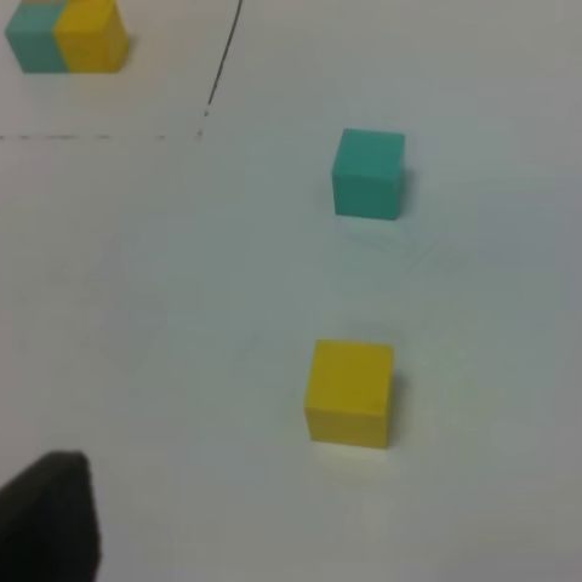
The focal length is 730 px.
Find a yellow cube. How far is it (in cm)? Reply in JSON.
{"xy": [349, 391], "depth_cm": 32.0}
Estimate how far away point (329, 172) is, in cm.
45.9
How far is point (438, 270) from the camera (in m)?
0.40
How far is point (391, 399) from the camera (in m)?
0.35
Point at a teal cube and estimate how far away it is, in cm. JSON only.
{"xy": [370, 173], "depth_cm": 40.5}
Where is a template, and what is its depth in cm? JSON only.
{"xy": [66, 34], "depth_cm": 50.7}
